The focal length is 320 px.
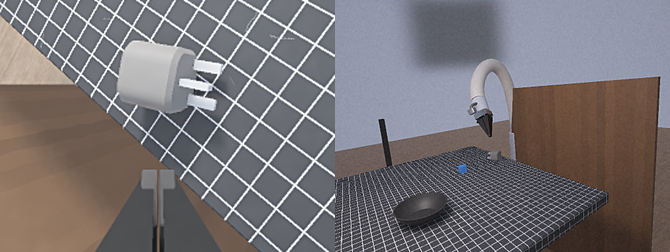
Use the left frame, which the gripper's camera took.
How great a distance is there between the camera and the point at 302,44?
7.16 inches

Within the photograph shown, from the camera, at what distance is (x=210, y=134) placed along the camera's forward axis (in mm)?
212

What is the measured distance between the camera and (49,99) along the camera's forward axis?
2.714 ft

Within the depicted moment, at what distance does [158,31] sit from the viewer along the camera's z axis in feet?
0.71

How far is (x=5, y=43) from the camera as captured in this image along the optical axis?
3.852ft
